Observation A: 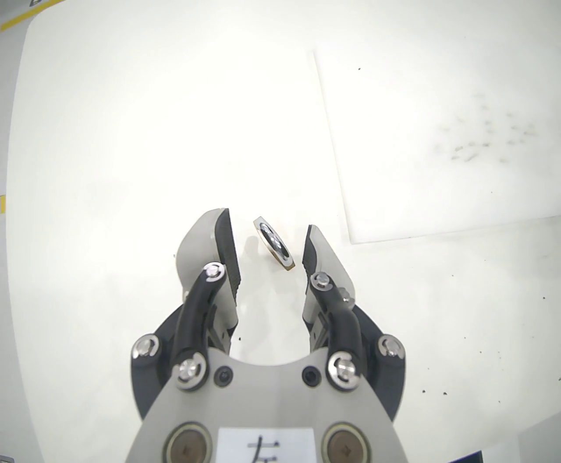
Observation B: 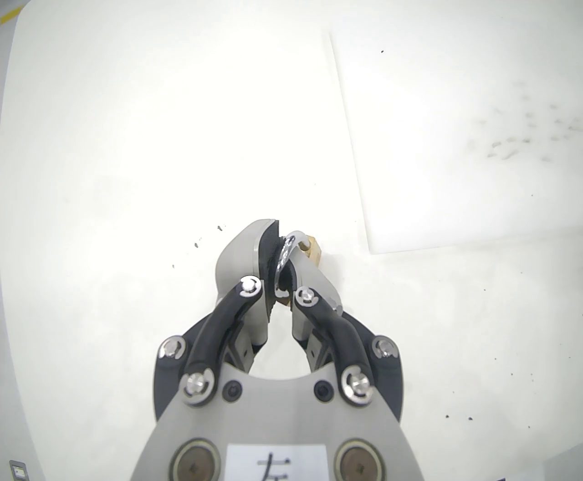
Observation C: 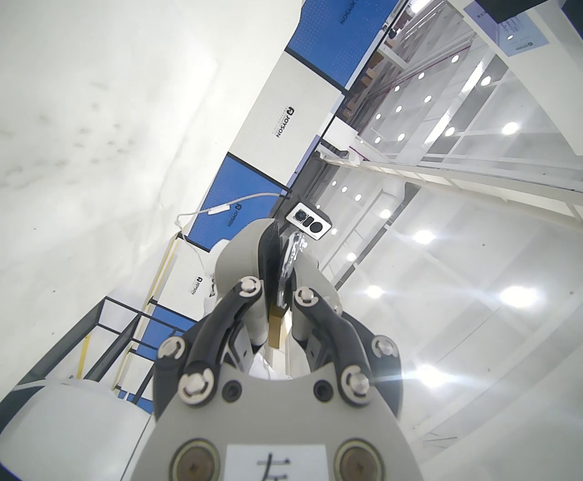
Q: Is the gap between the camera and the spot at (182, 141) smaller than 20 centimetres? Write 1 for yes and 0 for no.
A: 0
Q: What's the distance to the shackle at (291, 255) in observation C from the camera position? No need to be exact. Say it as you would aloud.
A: Twelve centimetres
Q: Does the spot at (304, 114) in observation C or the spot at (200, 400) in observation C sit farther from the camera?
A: The spot at (304, 114) in observation C
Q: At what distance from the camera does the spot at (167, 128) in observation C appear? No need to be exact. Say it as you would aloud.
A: Twenty-three centimetres
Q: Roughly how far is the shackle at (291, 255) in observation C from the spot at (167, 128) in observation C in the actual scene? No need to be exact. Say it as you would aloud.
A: Twenty-one centimetres
